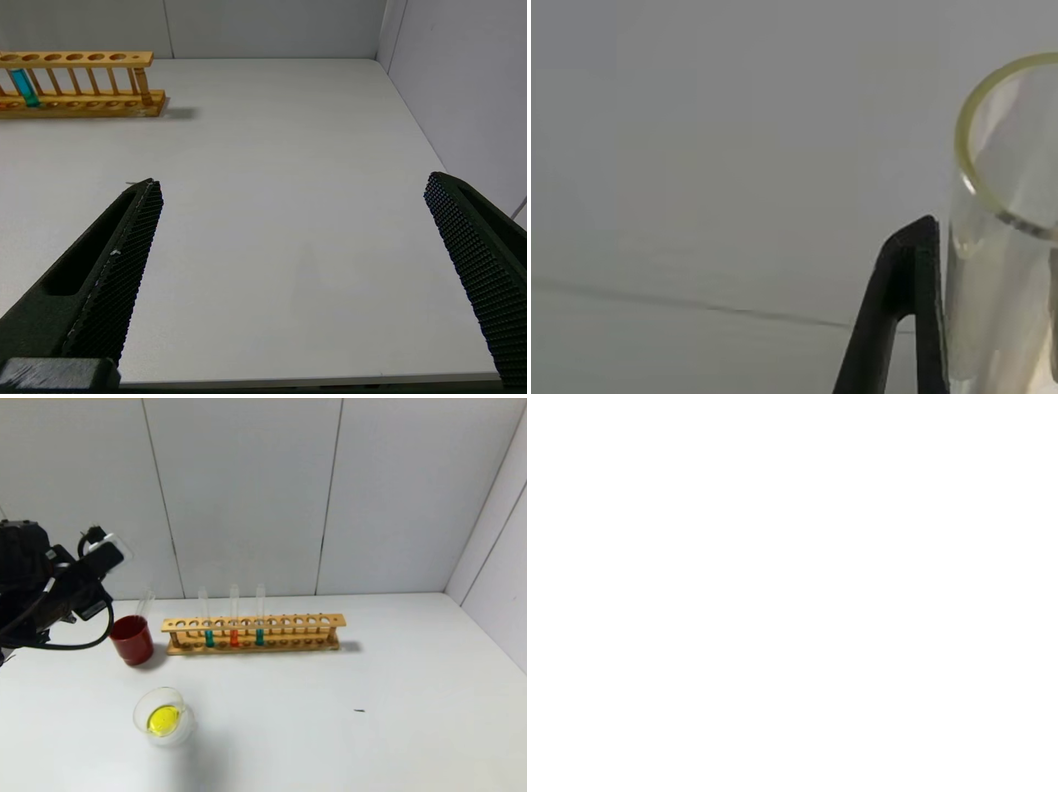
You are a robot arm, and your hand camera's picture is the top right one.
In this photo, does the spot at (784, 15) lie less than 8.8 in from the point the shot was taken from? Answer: no
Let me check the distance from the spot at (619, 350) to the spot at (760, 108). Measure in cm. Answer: 23.5 cm
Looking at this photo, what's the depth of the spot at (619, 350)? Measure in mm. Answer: 580 mm
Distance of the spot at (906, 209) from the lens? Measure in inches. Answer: 19.6 in
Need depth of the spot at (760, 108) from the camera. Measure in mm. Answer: 434 mm
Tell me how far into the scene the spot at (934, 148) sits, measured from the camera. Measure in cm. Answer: 46.0 cm
